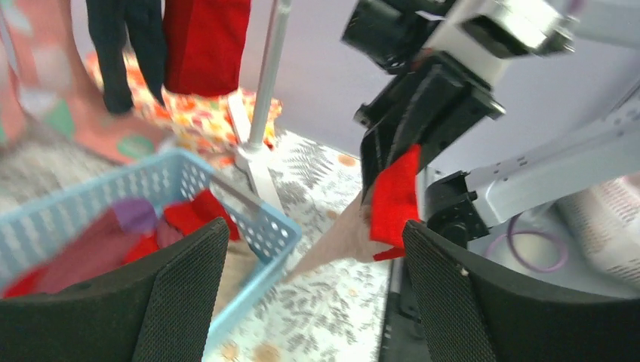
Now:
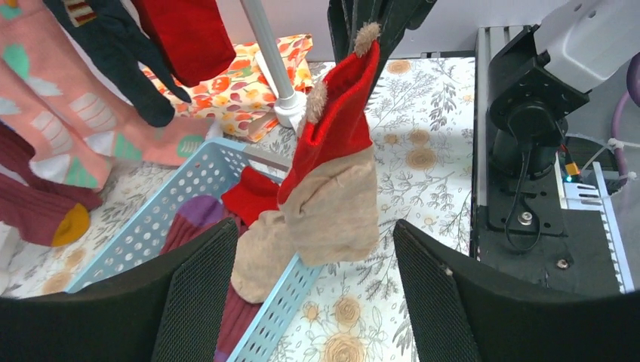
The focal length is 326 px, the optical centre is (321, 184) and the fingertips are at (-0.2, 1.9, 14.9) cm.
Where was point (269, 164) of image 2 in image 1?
[235, 195]
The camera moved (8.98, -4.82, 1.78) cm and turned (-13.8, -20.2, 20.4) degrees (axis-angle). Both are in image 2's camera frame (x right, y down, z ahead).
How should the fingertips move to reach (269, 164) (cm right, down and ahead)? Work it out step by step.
Same point in image 1: (235, 195)
Lens distortion: small
Corrected for the turn = (235, 195) rotated by (13.8, 20.2, -20.4) degrees = (345, 126)
Disparity in x = 345 - 269 = 76 px
Pixels from centre = 345 - 321 = 24 px
Depth = (focal length * move right - pixels from centre * move ahead) / disparity = (326 * 8.98 - 24 * 1.78) / 76 = (2927.48 - 42.72) / 76 = 2884.76 / 76 = 38.0 cm
Right of the camera = (x - centre x) * depth / focal length = (269 - 321) * 38.0 / 326 = -6.1 cm
Down from the camera = (y - centre y) * depth / focal length = (164 - 184) * 38.0 / 326 = -2.3 cm
From the fingertips = (right, down, depth) - fingertips = (-6.1, -2.3, 38.0) - (-0.2, 1.9, 14.9) = (-5.9, -4.2, 23.1) cm
Between the fingers? no
